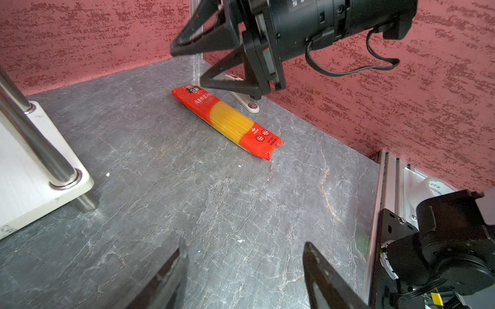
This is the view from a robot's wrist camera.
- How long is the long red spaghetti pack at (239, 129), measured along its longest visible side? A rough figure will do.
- approx. 0.28 m
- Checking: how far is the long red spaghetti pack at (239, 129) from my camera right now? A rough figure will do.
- approx. 0.40 m
